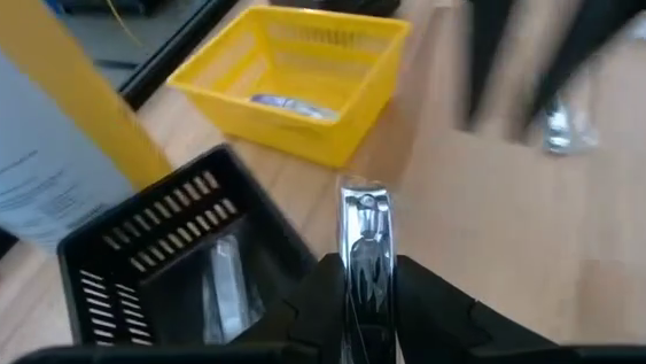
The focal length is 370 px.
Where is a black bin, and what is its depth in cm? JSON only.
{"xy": [171, 276], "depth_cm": 24.1}
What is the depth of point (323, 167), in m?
0.275
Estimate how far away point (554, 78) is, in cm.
12.4
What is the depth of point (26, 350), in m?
0.233
